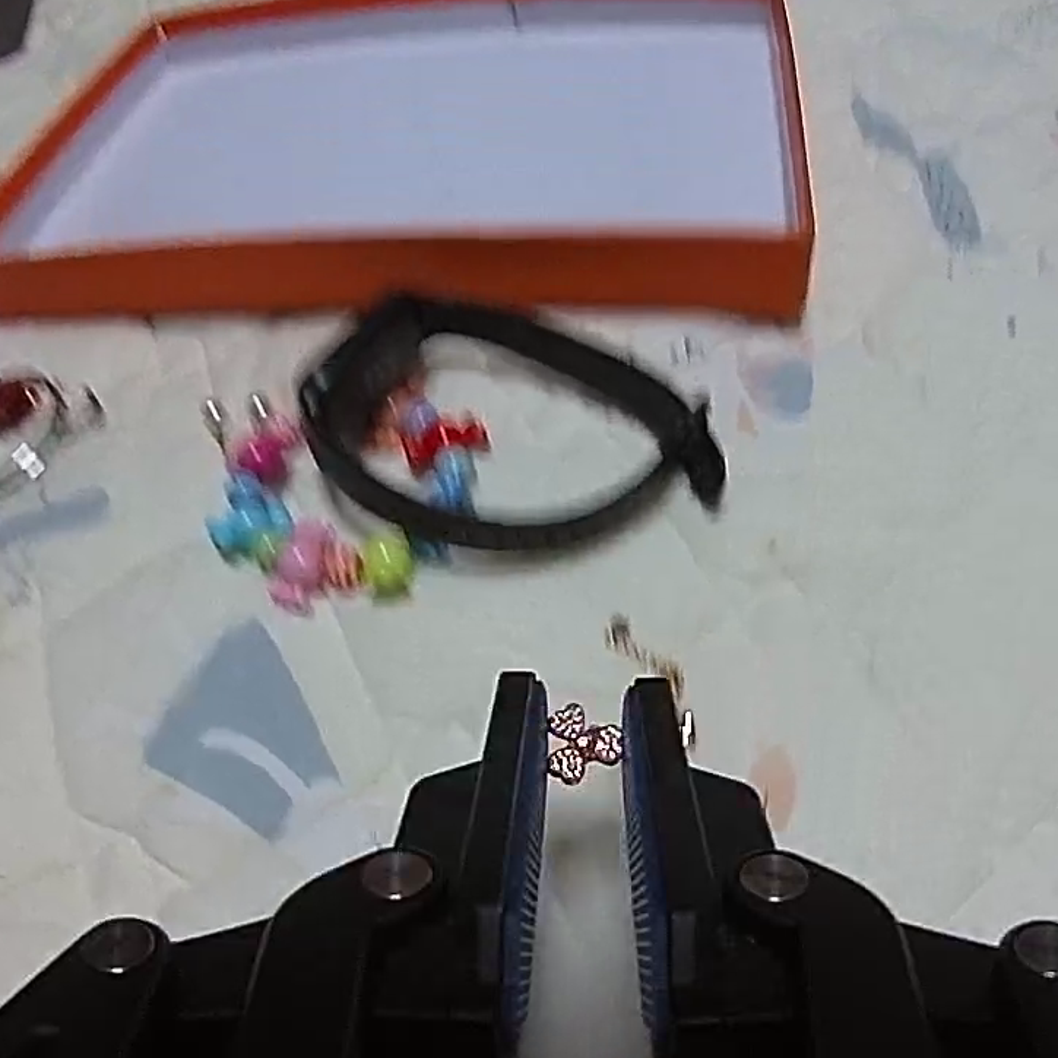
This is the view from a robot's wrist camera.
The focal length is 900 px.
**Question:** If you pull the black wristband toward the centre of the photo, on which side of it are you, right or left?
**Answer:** Right

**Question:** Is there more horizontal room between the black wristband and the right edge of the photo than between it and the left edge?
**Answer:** Yes

